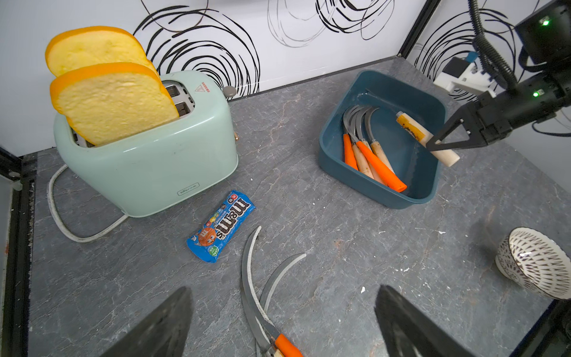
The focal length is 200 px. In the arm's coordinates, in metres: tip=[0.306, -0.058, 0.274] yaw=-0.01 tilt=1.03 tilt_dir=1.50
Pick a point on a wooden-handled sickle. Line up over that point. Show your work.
Wooden-handled sickle: at (414, 130)
Where the gripper would land: (266, 307)
Error right in the picture ≈ 0.274 m
Error up in the picture ≈ 0.278 m
Picture right, in the arm's axes = (cos(yaw), sin(yaw)) = (cos(-0.01), sin(-0.01)) = (1.000, -0.010)
Picture up, in the arm's axes = (-sin(yaw), cos(yaw)) = (0.010, 1.000)
Move = error right × picture right + error up × picture up = 0.274 × (1.000, -0.010) + 0.278 × (0.010, 1.000) = (0.277, 0.275) m
Target = tip + move = (0.306, -0.058) + (0.277, 0.275) = (0.583, 0.217) m
Distance to move = √(0.277² + 0.275²) = 0.390 m
Lined up already (within 0.02 m)? 0.390 ≥ 0.02, so no
